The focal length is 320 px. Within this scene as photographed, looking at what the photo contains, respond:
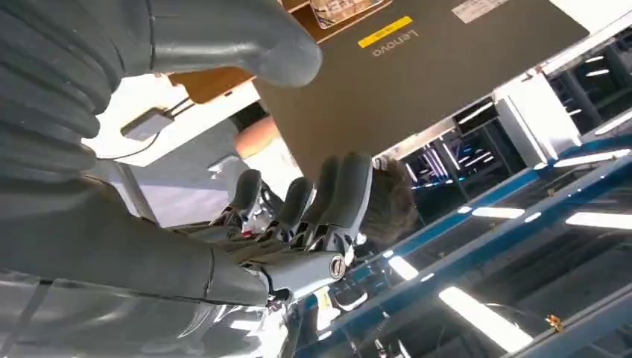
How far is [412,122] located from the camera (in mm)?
352

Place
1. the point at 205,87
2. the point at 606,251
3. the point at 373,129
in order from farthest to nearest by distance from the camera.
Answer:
the point at 606,251 > the point at 373,129 > the point at 205,87

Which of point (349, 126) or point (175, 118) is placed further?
point (175, 118)

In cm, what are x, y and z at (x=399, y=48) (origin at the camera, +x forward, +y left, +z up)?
(39.3, -10.2, 16.2)

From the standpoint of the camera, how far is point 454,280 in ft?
12.780

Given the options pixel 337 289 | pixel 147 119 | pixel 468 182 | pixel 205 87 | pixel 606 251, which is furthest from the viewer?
pixel 468 182

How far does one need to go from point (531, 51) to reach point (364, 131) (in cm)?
20.2

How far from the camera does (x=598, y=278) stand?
2.854 metres

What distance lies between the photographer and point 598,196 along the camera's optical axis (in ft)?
12.262

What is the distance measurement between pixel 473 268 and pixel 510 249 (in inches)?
19.32

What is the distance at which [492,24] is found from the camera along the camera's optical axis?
1.232 ft

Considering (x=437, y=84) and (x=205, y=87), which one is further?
(x=437, y=84)

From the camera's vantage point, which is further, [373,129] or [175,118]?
[175,118]

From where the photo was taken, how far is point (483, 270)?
3.782 metres

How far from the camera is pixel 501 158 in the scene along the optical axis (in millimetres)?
5245

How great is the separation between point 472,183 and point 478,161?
37.2 centimetres

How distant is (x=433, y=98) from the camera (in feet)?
1.171

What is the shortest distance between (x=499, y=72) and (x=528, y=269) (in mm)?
3809

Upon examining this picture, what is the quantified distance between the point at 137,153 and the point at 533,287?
145.11 inches

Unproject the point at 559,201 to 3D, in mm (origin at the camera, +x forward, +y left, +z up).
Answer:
(3758, -2856, -231)

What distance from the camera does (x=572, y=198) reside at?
12.301ft

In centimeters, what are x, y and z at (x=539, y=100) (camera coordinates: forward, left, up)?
(479.0, -333.8, 121.6)

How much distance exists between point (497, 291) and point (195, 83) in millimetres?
3888
